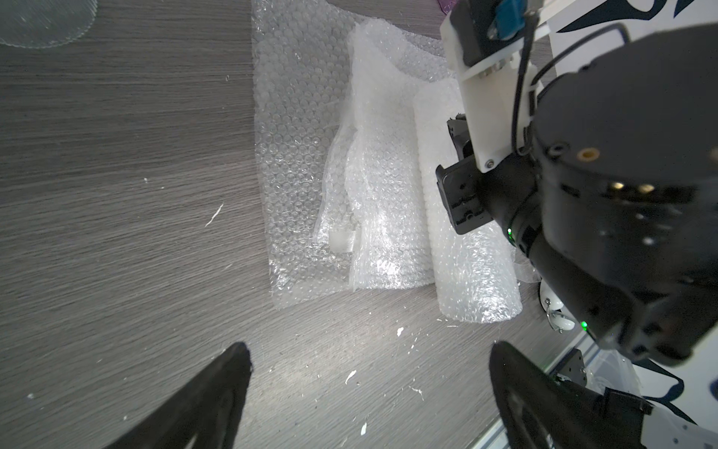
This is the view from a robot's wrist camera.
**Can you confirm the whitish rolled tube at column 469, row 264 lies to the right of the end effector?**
Yes.

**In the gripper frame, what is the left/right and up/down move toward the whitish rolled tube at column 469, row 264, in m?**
Right by 0.113 meters, then down by 0.080 meters.

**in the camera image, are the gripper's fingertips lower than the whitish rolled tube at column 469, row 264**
Yes.

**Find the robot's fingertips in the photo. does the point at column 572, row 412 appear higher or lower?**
Lower.

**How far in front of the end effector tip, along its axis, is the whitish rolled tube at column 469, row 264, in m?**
Approx. 0.159 meters.

